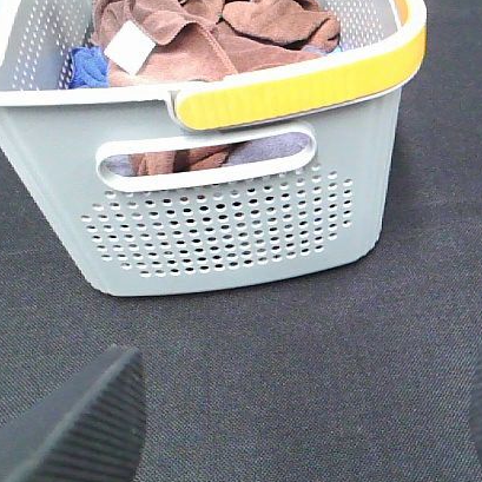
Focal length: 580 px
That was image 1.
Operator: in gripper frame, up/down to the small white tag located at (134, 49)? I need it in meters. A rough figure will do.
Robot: 0.05 meters up
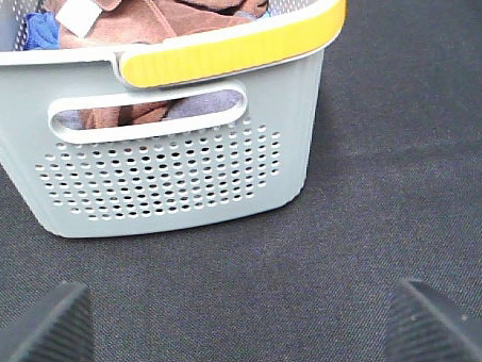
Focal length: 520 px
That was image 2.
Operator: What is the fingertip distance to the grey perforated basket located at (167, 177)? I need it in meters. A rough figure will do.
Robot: ~0.27 meters
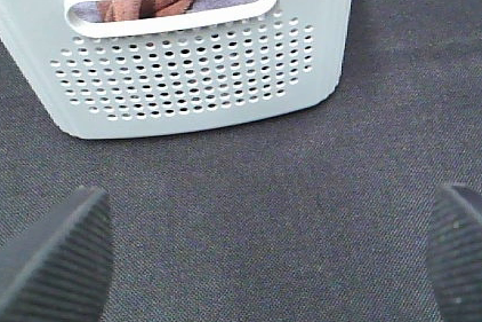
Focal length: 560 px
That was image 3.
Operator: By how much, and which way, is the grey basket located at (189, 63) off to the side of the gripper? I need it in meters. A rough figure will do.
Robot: 0.05 meters left
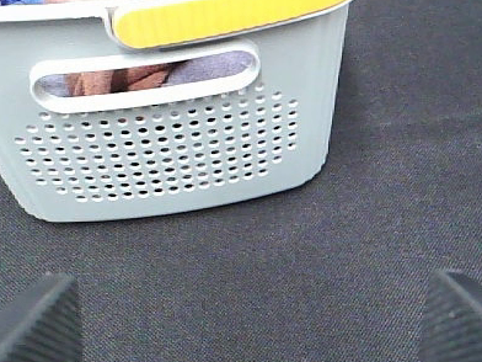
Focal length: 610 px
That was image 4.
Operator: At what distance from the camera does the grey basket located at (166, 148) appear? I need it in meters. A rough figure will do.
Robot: ~0.38 meters
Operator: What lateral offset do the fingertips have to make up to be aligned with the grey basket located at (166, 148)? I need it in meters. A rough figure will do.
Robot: 0.05 meters left
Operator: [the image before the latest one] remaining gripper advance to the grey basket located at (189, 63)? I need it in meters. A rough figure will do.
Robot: ~0.25 meters
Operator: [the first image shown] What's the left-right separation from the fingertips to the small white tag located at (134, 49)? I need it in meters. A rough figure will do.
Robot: 0.13 meters left
